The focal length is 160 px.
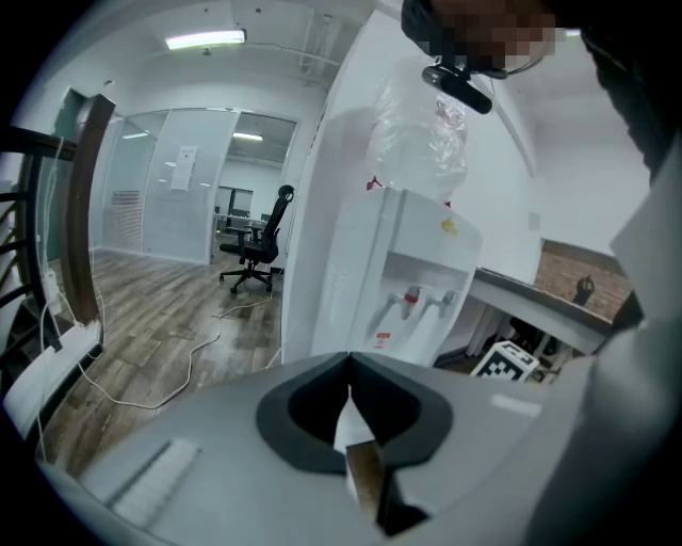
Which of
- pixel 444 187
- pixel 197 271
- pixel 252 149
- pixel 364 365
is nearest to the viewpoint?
pixel 364 365

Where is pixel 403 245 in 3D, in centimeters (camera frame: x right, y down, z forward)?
(9.3, -4.3, 24.3)

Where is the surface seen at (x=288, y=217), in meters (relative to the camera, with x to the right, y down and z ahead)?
(-0.692, -0.694, 1.864)

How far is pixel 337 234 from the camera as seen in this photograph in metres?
0.434

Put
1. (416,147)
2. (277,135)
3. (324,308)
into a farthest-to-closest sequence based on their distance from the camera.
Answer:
(277,135)
(324,308)
(416,147)

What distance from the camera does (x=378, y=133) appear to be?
30.9 centimetres

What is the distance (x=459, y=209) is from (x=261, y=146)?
4860 millimetres

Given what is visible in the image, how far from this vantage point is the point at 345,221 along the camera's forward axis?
1.233ft

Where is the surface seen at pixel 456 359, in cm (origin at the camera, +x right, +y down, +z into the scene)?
(95.7, 74.2, 111.0)

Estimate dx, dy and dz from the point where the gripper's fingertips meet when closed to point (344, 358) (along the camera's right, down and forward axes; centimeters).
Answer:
(-0.8, 0.2, -1.4)

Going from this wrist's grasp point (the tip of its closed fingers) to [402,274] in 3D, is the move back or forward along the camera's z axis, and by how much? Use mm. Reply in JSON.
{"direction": "forward", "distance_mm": 188}

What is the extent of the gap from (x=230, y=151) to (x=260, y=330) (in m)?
5.377

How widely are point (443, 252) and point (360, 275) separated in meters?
0.166

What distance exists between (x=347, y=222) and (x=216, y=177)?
244.9 centimetres

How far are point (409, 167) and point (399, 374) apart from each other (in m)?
0.359

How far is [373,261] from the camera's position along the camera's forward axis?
0.791 ft

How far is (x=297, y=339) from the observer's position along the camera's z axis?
1.873 feet

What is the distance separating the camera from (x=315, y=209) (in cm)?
46.8

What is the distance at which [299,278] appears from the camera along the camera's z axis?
1.675 feet

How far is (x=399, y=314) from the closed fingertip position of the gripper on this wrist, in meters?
0.246

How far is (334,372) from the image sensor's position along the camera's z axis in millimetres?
85

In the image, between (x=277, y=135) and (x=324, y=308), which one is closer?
(x=324, y=308)

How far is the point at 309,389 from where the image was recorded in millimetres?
66

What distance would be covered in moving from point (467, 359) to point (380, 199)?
5.358 ft

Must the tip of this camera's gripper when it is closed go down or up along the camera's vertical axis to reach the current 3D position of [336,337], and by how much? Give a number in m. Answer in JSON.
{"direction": "down", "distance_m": 0.085}

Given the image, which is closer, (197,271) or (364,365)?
(364,365)

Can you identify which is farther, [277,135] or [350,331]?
[277,135]
